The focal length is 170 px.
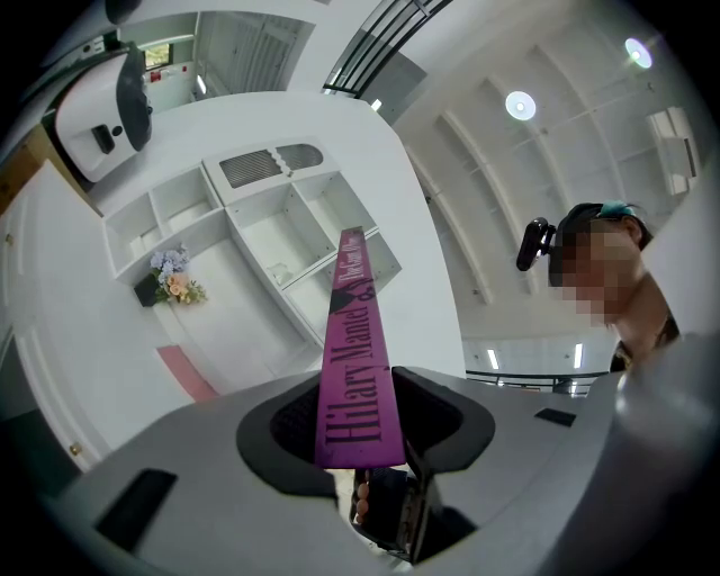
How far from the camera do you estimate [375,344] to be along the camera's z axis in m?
0.080

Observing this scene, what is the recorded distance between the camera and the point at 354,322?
0.092 metres

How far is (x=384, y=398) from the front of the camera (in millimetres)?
60

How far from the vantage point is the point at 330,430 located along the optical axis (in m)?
0.051

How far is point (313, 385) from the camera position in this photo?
67mm

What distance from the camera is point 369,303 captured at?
3.94 inches

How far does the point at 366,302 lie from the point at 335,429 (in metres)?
0.067

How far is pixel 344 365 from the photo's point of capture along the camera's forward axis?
7.3 cm

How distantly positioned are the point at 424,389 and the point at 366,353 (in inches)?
1.19

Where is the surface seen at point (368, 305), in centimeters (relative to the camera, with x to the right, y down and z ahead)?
(0.3, 1.1, 9.9)

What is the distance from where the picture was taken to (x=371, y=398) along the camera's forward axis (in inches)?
2.38

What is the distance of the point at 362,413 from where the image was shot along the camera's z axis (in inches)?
2.20

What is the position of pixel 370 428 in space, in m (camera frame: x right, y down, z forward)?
(0.003, 0.051, 0.051)

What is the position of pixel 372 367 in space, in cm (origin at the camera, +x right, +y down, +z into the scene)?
(0.5, 3.6, 7.1)
